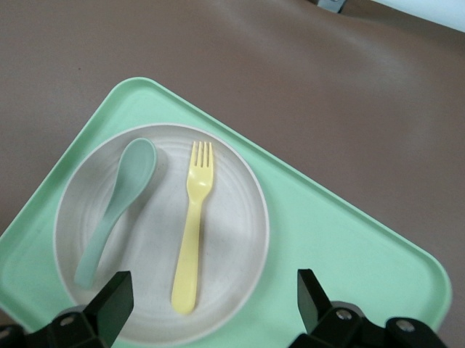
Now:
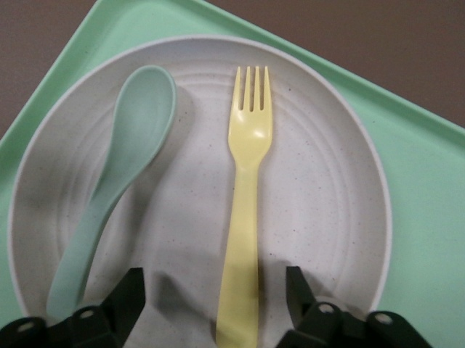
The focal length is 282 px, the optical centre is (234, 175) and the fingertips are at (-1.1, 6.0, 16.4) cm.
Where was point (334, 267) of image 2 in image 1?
[242, 263]
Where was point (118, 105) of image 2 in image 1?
[121, 160]
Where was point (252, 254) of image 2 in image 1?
[196, 253]
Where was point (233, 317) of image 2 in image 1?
[182, 290]
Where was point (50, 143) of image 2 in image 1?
[79, 180]
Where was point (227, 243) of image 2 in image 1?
[181, 246]
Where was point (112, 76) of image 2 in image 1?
[119, 142]
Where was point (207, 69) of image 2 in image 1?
[176, 139]
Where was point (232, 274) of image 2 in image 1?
[183, 264]
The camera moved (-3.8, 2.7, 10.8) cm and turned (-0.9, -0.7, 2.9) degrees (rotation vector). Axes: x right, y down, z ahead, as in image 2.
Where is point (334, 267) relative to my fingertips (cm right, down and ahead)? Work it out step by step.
In image 1: (242, 263)
Lens distortion: small
Corrected for the turn = (242, 263) rotated by (0.9, 0.7, -2.9) degrees = (250, 258)
Disparity in x = 250 − 334 = -84 px
Pixels from centre = 250 − 234 = 16 px
Depth = (focal length × move right − pixels from centre × move ahead) ÷ disparity = (282 × (-3.8) − 16 × 10.8) ÷ (-84) = (-1071.6 − 172.8) ÷ (-84) = -1244.4 ÷ (-84) = 14.8 cm
Right of the camera = (x − centre x) × depth ÷ focal length = (334 − 234) × 14.8 ÷ 282 = 5.2 cm
Down from the camera = (y − centre y) × depth ÷ focal length = (267 − 175) × 14.8 ÷ 282 = 4.8 cm
Offset = (right, down, depth) − fingertips = (5.2, 4.8, 14.8) − (-1.1, 6.0, 16.4) = (6.3, -1.2, -1.6) cm
If I closed now, would that point be between the fingertips? no
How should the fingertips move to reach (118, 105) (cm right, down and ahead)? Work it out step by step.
In image 1: (121, 160)
Lens distortion: small
Corrected for the turn = (121, 160) rotated by (0.9, 0.7, -2.9) degrees = (124, 161)
Disparity in y = 161 − 105 = 56 px
Pixels from centre = 161 − 175 = -14 px
Depth = (focal length × move down − pixels from centre × move ahead) ÷ disparity = (282 × 2.7 − (-14) × 10.8) ÷ 56 = (761.4 − (-151.2)) ÷ 56 = 912.6 ÷ 56 = 16.3 cm
Right of the camera = (x − centre x) × depth ÷ focal length = (118 − 234) × 16.3 ÷ 282 = -6.7 cm
Down from the camera = (y − centre y) × depth ÷ focal length = (105 − 175) × 16.3 ÷ 282 = -4.0 cm
Offset = (right, down, depth) − fingertips = (-6.7, -4.0, 16.3) − (-1.1, 6.0, 16.4) = (-5.6, -10.0, -0.1) cm
If I closed now, would that point be between the fingertips? no
